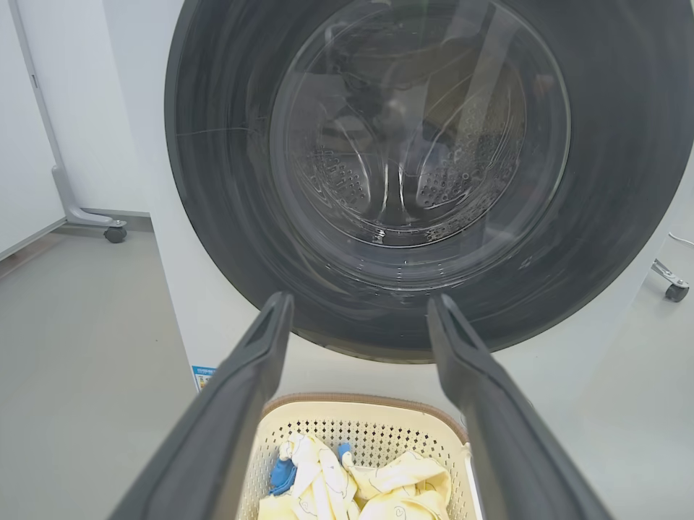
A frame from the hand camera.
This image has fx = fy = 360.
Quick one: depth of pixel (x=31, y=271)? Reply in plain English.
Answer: About 95 cm from the camera.
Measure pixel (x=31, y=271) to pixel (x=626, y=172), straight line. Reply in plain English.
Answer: Around 128 cm, point to point.
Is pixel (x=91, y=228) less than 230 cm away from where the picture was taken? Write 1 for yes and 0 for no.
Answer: 1
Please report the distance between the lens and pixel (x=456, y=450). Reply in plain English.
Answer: It's 44 cm away.
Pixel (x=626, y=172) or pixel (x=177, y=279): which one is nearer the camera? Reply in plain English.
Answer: Pixel (x=626, y=172) is the nearer one.
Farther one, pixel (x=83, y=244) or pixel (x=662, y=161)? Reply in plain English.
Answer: Pixel (x=83, y=244) is deeper.
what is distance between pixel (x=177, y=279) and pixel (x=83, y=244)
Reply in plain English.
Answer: ~88 cm
